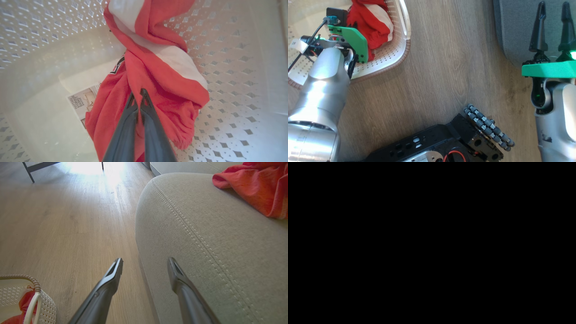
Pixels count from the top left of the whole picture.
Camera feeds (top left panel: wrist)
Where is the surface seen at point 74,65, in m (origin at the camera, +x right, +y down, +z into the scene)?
(-0.101, -0.018, 0.161)

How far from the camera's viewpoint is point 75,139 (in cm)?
16.7

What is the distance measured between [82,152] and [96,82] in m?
0.11

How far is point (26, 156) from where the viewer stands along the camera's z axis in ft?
0.45

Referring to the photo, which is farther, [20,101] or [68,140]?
[68,140]

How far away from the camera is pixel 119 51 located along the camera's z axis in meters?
0.18

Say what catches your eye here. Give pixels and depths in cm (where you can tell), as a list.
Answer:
- basket [225,67]
- clothing [162,90]
- sticker [78,101]: 16.7 cm

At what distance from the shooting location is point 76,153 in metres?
0.17

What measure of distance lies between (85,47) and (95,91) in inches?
2.71

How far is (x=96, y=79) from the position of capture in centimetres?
17.3

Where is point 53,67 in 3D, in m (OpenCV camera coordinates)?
(-0.126, -0.014, 0.152)

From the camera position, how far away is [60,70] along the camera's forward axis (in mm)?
155

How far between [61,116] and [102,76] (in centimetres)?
8.3

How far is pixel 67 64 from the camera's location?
0.16 meters

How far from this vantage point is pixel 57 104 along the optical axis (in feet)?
0.52

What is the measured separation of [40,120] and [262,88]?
26.6 cm
